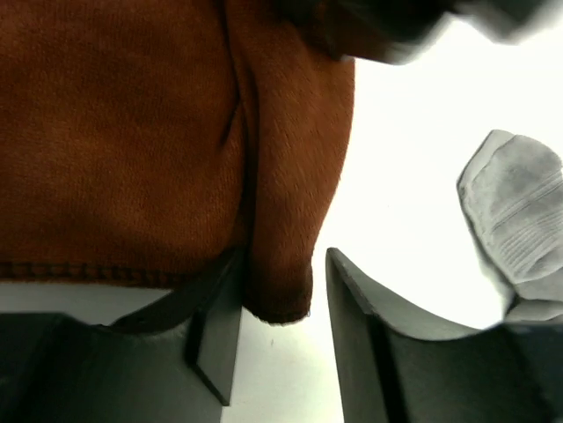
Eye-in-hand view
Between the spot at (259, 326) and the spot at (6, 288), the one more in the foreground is the spot at (6, 288).
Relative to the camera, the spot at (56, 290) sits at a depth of 5 inches.
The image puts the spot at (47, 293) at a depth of 5 inches.
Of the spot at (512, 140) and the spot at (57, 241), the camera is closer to the spot at (57, 241).
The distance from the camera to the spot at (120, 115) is 5 inches.
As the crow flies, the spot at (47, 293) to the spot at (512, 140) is 13 inches.
